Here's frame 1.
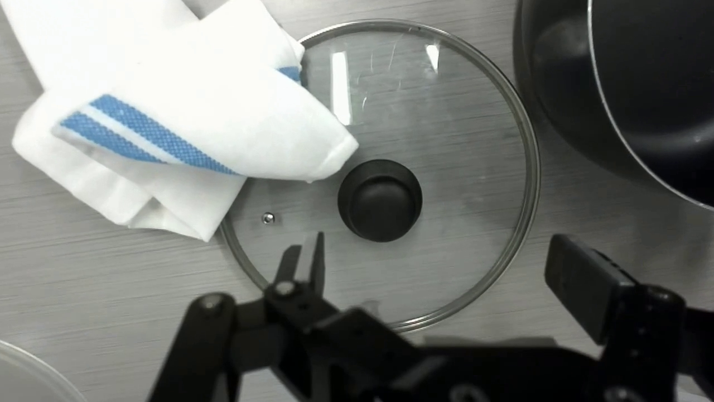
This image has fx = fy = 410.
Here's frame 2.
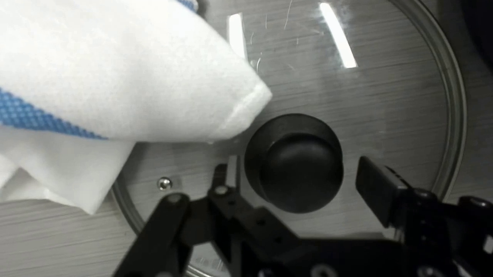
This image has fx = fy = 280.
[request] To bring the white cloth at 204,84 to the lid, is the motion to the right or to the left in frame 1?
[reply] Right.
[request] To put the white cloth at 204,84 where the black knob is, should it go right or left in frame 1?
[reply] Right.
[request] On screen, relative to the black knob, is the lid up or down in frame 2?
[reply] Up.
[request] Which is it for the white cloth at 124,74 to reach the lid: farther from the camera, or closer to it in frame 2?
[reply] Farther.
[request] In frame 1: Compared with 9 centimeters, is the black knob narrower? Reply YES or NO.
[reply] YES.
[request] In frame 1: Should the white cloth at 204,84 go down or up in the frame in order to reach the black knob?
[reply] Down.
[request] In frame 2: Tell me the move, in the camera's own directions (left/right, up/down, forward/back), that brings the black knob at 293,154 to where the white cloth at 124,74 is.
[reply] Left 6.7 centimeters / up 3.1 centimeters / back 3.1 centimeters.
